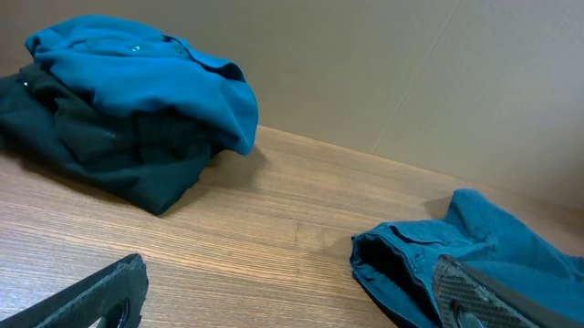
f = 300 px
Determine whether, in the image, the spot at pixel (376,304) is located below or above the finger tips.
Below
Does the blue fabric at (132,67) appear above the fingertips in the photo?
Yes
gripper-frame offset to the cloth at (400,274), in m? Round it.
0.12 right, 0.19 down and 0.18 forward
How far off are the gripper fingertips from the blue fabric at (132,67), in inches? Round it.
12
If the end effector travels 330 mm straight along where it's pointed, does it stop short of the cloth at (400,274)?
No
